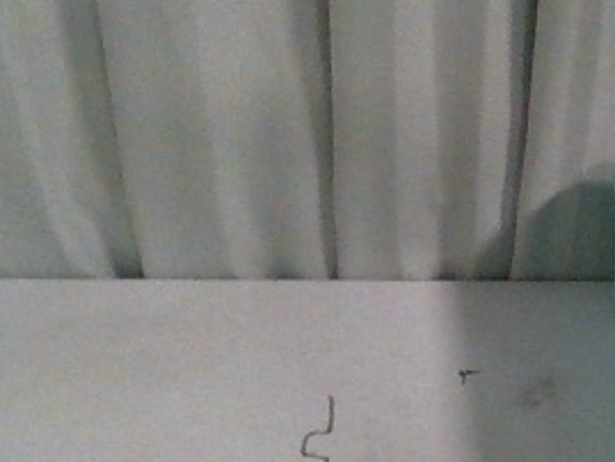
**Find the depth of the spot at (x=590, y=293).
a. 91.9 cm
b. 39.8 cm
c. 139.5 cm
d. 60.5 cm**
d. 60.5 cm

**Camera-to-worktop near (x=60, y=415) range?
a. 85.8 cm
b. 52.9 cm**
b. 52.9 cm

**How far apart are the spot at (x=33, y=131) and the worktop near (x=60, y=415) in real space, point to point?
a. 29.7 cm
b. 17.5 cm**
b. 17.5 cm

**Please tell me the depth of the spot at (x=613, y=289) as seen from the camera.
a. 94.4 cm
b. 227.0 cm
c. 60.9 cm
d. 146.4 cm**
c. 60.9 cm

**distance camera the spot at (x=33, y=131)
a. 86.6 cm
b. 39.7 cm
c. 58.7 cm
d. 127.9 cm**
c. 58.7 cm

